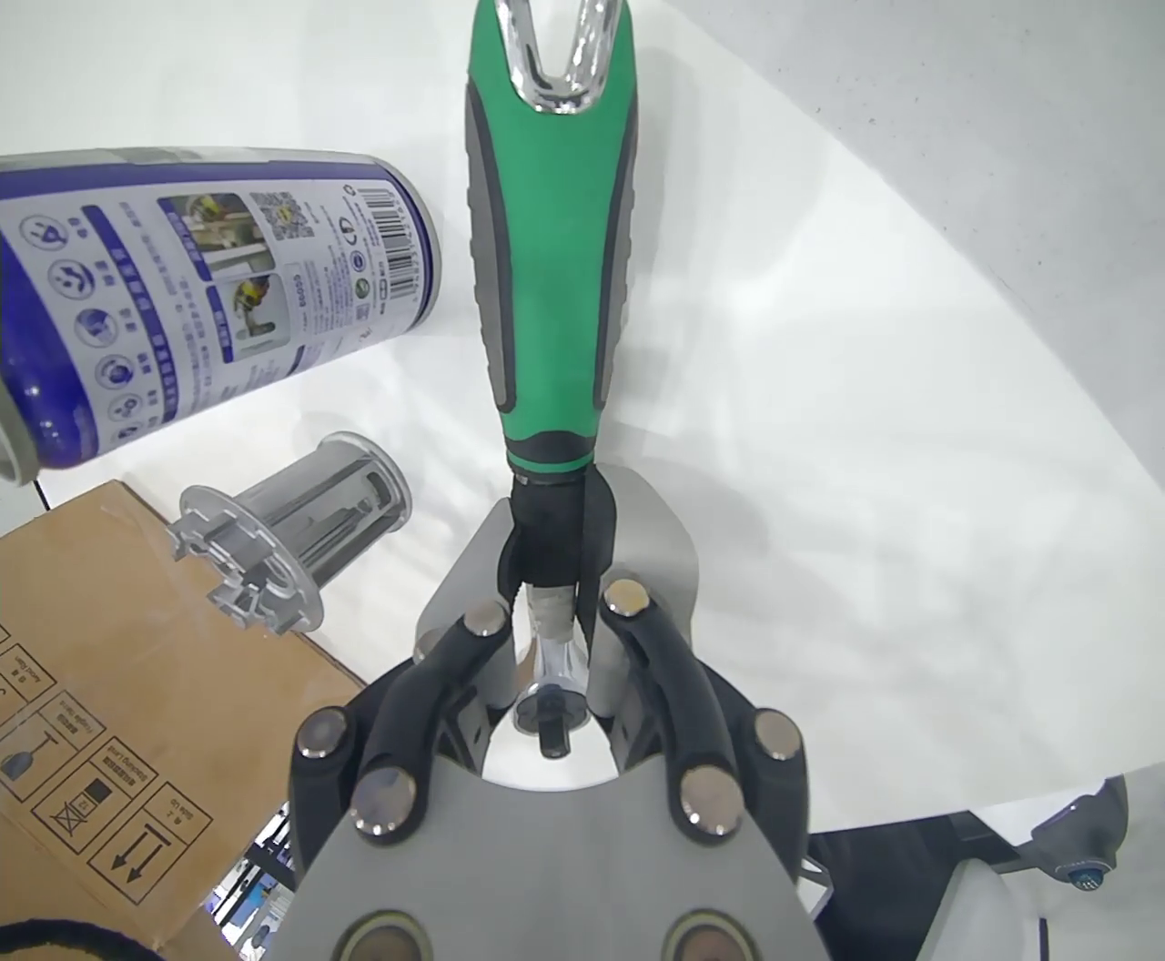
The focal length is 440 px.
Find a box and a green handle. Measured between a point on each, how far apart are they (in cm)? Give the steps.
Box: at (147, 722), depth ≈ 22.6 cm
Green handle: at (548, 178), depth ≈ 6.8 cm
Difference across the image ≈ 29.3 cm
Depth difference = 22.6 − 6.8 = 15.8 cm
Distance = √(difference across the image² + depth difference²) = √(29.3² + 15.8²) = 33.3 cm
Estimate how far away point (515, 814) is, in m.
0.056
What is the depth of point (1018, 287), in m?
0.076
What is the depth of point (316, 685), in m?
0.281
